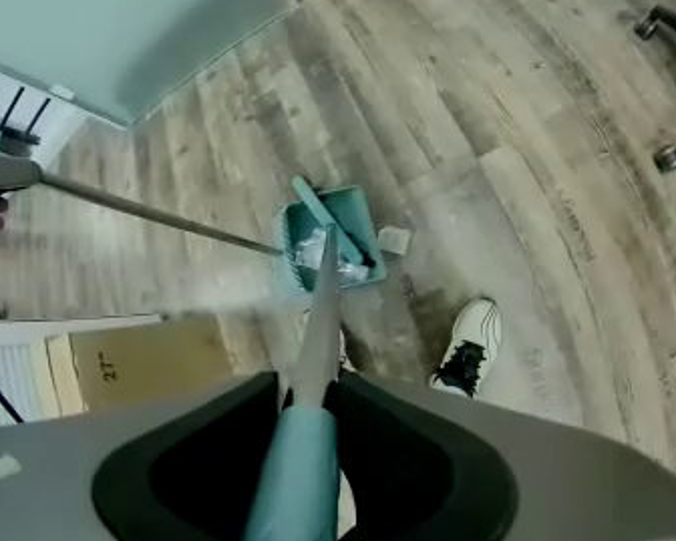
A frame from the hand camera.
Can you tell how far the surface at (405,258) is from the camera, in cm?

Approx. 69.4 cm

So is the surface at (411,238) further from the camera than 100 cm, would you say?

No

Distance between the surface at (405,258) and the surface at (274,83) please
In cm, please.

Approx. 66.8 cm

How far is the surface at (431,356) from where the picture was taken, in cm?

Approx. 67.4 cm

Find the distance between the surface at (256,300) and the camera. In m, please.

Approx. 0.825 m

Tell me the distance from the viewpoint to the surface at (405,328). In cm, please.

Approx. 69.3 cm

